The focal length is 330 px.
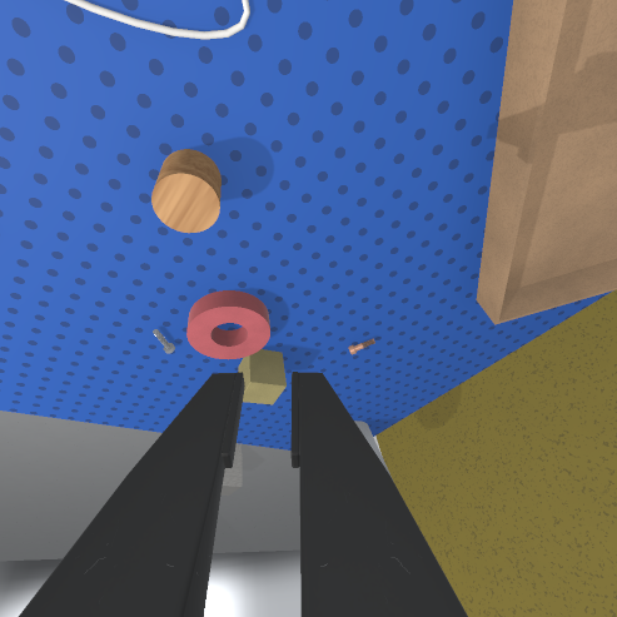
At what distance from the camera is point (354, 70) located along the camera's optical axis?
0.581 ft

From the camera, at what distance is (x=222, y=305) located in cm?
26.3

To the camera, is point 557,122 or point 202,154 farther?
point 557,122

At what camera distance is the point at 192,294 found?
273mm

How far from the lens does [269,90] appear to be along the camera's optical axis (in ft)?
0.580

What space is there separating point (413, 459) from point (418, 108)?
0.603 m

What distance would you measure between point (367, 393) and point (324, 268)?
0.232 meters

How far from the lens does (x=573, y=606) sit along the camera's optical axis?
41.5cm

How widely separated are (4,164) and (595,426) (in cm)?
64.6

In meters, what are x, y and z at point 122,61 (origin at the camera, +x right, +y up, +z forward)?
(-0.093, 0.123, 0.156)

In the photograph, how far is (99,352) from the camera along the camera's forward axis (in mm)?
305

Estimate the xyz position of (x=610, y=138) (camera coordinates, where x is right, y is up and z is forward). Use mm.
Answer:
(205, 116, 231)

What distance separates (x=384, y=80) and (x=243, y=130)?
8.5cm

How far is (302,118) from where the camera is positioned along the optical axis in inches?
7.47

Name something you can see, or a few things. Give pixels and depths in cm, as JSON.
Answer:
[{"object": "block", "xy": [263, 377], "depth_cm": 31.7}, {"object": "cylinder", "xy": [188, 192], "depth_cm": 17.5}, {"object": "bolt", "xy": [164, 342], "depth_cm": 30.0}]

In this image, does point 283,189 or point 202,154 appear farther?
point 283,189

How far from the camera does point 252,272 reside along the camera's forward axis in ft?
0.873
